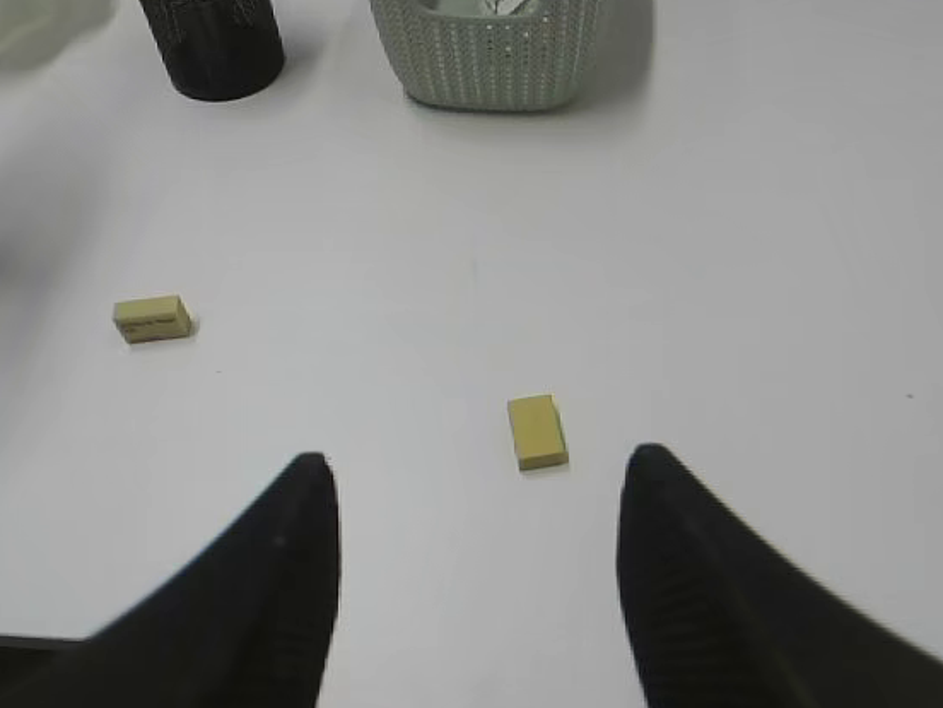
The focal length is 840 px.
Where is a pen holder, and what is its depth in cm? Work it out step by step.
Position in the image: (207, 7)
Opposite edges: (155, 37), (270, 5)
Size in the image = sqrt((270 - 155)**2 + (37 - 5)**2) = 119 px
Physical size ~ 7.4 cm
Distance = focal length * physical size / size in the image = 840 * 7.4 / 119 = 52.2 cm
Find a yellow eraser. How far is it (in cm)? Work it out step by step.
Position in the image: (533, 418)
Opposite edges: (531, 396), (544, 465)
Size in the image = sqrt((544 - 531)**2 + (465 - 396)**2) = 70 px
Physical size ~ 3.2 cm
Distance = focal length * physical size / size in the image = 840 * 3.2 / 70 = 38.4 cm
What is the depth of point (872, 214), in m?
0.456
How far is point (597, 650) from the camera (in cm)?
32.4
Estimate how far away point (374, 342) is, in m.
0.421
